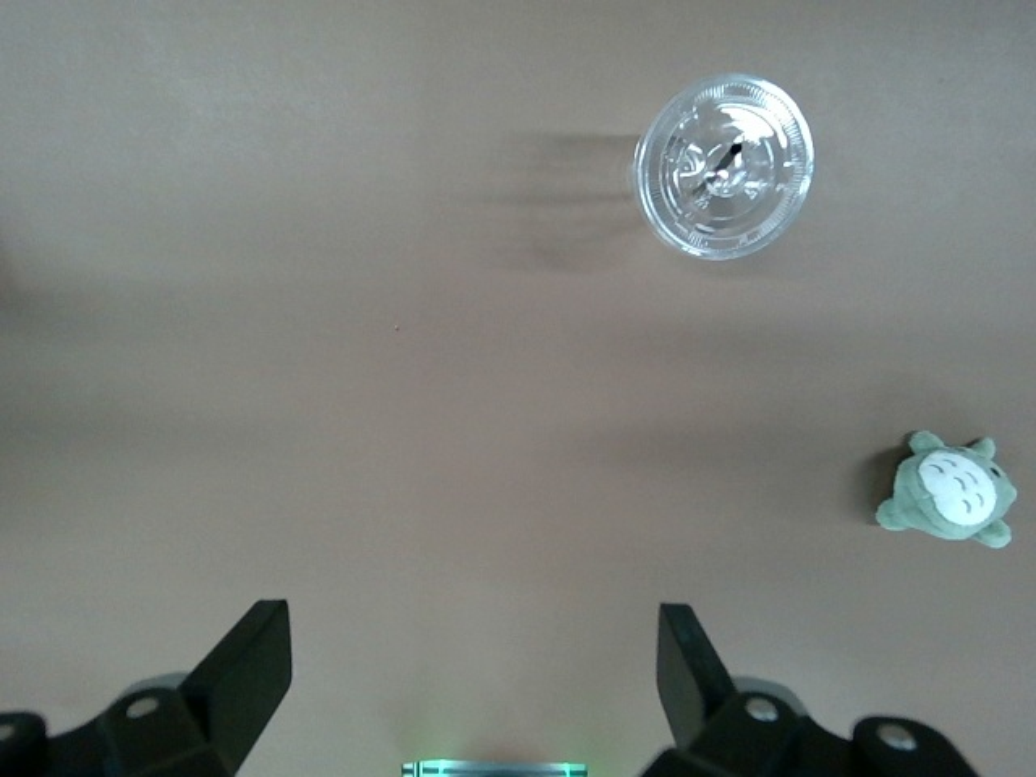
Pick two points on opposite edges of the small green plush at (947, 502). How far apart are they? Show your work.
Actual size ≈ 7.5 cm
Edges: (942, 537), (957, 447)
Apparent size = √((957 − 942)² + (537 − 447)²) = 91 px
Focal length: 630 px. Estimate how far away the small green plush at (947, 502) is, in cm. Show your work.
Depth = focal length × actual size / apparent size = 630 × 7.5 / 91 = 51.9 cm
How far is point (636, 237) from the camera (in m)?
0.496
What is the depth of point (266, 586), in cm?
58.9
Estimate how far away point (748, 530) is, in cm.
58.1
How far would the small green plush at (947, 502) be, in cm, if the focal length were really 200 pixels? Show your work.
Depth = focal length × actual size / apparent size = 200 × 7.5 / 91 = 16.5 cm
